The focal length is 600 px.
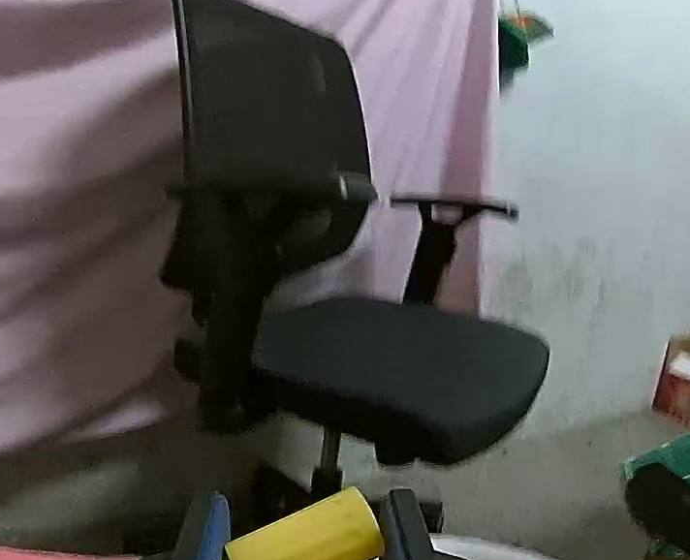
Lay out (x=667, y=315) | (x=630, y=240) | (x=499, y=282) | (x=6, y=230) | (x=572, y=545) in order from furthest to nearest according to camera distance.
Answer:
(x=667, y=315)
(x=630, y=240)
(x=499, y=282)
(x=572, y=545)
(x=6, y=230)

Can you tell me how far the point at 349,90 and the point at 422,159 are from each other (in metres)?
0.246

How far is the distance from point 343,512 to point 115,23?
96.7 cm

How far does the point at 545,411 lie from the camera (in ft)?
5.651

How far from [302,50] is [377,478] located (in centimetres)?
94.9

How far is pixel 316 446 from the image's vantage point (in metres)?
1.280

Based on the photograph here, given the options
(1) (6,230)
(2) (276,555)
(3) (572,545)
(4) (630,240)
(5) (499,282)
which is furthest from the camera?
(4) (630,240)

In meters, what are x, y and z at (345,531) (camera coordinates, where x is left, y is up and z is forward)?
(-0.001, -0.046, 0.104)

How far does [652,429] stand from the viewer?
6.391 feet

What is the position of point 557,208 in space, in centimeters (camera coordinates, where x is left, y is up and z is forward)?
(-58.2, 20.5, 155.5)

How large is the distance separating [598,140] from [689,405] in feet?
3.757

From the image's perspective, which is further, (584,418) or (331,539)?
(584,418)

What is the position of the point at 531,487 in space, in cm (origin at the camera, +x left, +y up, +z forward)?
(-49.7, -52.9, 143.7)

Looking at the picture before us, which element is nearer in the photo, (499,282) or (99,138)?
(99,138)

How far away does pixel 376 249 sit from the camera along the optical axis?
1.174 metres

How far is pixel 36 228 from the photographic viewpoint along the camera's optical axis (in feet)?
2.756

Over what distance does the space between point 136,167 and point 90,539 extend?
71.0 centimetres

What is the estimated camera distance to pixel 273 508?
3.559 ft

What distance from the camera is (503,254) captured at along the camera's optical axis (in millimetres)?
1474

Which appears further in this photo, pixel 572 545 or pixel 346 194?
pixel 572 545

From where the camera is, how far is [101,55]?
2.872 ft

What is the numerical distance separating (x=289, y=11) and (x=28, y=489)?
1022mm

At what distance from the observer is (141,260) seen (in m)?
0.955
